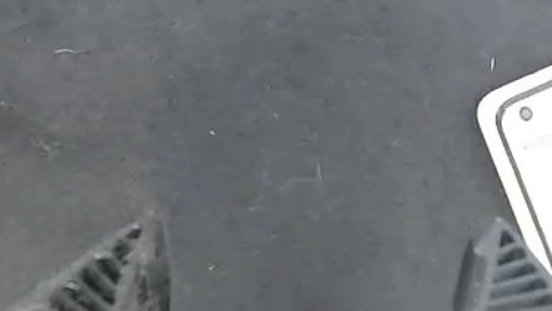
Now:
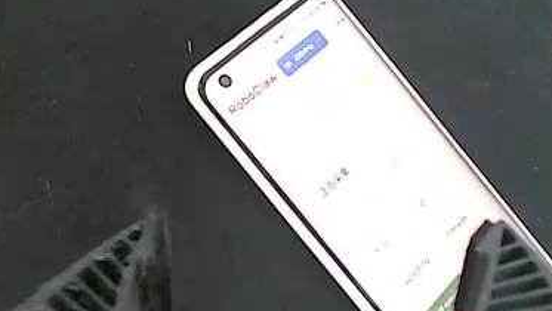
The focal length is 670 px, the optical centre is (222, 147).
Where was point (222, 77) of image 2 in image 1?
[524, 109]
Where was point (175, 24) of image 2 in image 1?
[485, 36]
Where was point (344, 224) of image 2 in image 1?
out of view
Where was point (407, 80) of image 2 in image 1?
out of view
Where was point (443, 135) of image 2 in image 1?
out of view
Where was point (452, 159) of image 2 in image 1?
out of view
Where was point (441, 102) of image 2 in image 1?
out of view
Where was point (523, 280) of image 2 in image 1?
on the gripper
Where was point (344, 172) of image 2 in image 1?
out of view
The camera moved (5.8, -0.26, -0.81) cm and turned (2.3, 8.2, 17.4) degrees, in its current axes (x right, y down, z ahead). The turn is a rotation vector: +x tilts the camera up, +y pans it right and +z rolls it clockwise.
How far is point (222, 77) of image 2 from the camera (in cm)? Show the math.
Match in image 1: (524, 109)
Lens distortion: small
With the camera's turn undone = (524, 109) rotated by (-2.3, -8.2, -17.4) degrees = (396, 67)
Parallax in x = 396 − 222 = 174 px
Pixels from centre = 396 − 222 = 174 px
Depth = (focal length × move right − pixels from centre × move ahead) ÷ parallax = (670 × 5.8 − 174 × (-0.81)) ÷ 174 = (3886 − (-140.94)) ÷ 174 = 4026.94 ÷ 174 = 23.1 cm
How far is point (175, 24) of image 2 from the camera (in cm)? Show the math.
Match in image 1: (485, 36)
Lens distortion: small
With the camera's turn undone = (485, 36) rotated by (-2.3, -8.2, -17.4) degrees = (341, 11)
Parallax in x = 341 − 175 = 166 px
Pixels from centre = 341 − 222 = 119 px
Depth = (focal length × move right − pixels from centre × move ahead) ÷ parallax = (670 × 5.8 − 119 × (-0.81)) ÷ 166 = (3886 − (-96.39)) ÷ 166 = 3982.39 ÷ 166 = 24.0 cm
